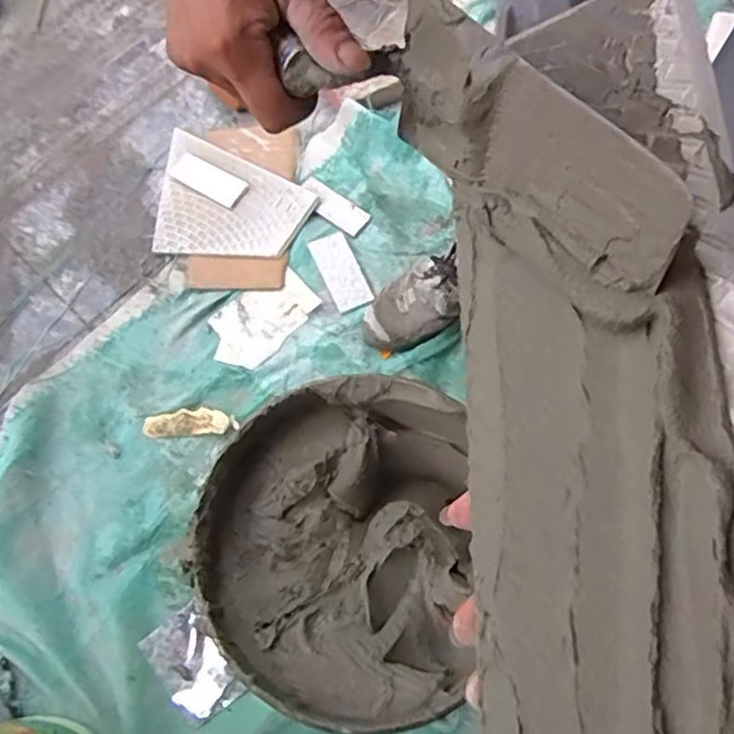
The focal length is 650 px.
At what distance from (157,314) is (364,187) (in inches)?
16.50

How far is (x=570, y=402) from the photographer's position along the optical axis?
0.274 m

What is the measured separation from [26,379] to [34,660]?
408 mm

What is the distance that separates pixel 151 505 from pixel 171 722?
11.25 inches

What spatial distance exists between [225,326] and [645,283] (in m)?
0.871

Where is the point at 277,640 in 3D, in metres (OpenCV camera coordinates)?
(-0.081, 0.247, 0.590)

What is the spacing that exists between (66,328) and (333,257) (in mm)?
448

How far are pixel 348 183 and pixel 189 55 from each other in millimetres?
835

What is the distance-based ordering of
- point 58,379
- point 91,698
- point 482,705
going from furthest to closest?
point 58,379, point 91,698, point 482,705

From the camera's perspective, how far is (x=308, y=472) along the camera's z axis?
25.93 inches

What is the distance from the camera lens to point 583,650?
243mm

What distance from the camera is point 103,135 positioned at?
1219 millimetres

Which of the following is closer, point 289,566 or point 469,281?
point 469,281

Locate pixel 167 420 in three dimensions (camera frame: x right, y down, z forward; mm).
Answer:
(-301, 81, 982)

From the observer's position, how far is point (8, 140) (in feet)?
4.666

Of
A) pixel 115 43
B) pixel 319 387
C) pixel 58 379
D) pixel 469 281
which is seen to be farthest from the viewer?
pixel 115 43

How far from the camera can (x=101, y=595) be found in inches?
35.23

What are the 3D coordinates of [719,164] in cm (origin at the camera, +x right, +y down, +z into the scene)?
(14.6, -8.4, 27.0)

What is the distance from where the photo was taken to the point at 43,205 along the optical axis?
1148 millimetres

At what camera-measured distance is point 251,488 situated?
0.655 meters

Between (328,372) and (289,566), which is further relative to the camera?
(328,372)

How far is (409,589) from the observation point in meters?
0.626

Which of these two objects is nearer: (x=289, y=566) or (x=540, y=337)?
(x=540, y=337)
